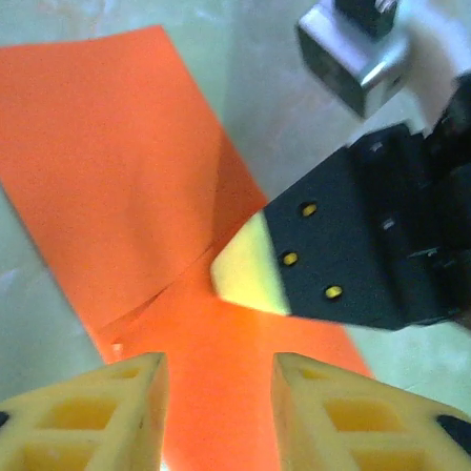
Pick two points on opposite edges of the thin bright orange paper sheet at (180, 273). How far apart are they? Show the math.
Physical size: about 17.5 cm
Edge pixels: (43, 44), (271, 423)
Size in pixels = sqrt((271 - 43)^2 + (423 - 44)^2) = 442 px
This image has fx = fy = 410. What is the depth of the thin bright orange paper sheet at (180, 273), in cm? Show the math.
Depth = focal length * physical size / size in pixels = 410 * 17.5 / 442 = 16.2 cm
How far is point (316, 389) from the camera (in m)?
0.07
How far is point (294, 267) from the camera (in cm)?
13.4
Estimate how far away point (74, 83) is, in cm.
16.4
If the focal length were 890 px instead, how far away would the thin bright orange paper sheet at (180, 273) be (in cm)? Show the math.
Depth = focal length * physical size / size in pixels = 890 * 17.5 / 442 = 35.2 cm
